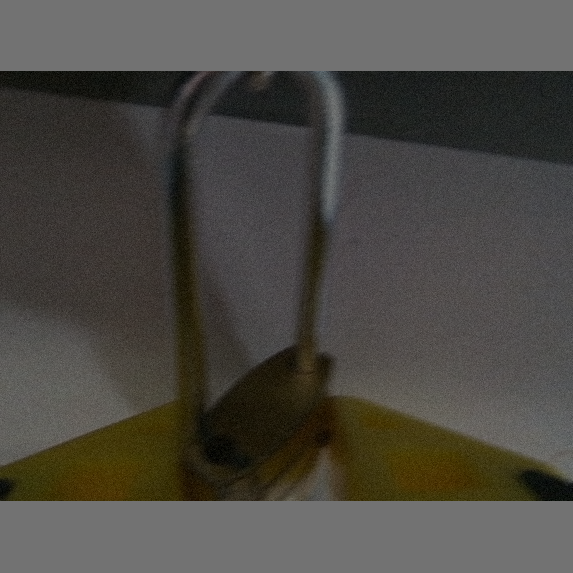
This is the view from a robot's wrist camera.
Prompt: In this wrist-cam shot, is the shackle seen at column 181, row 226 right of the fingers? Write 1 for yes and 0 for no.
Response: 0

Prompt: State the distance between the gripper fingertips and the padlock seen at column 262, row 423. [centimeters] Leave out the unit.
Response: 1.5

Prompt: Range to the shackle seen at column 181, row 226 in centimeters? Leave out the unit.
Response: 6.3

